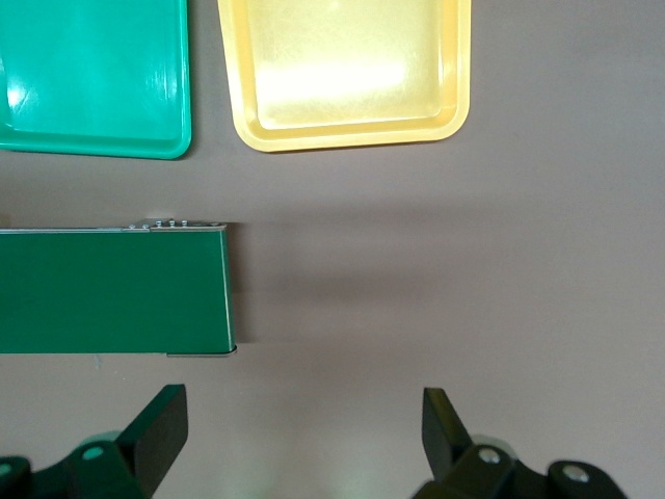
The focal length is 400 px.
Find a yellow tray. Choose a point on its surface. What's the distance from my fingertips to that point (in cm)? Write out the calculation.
Where the fingertips would meet: at (308, 397), depth ≈ 16.4 cm
Yellow tray: at (328, 73), depth ≈ 46.1 cm
Forward = object depth - fingertip depth = 46.1 - 16.4 = 29.7 cm
Right of the fingertips ≈ 0.3 cm
Down from the fingertips ≈ -26.5 cm
Total distance = sqrt(forward^2 + right^2 + down^2) = sqrt(29.7^2 + 0.3^2 + (-26.5)^2) = 39.8 cm
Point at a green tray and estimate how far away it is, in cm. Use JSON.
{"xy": [96, 70], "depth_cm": 46.2}
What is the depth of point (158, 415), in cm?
12.6
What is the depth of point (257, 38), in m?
0.45
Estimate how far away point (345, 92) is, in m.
0.47
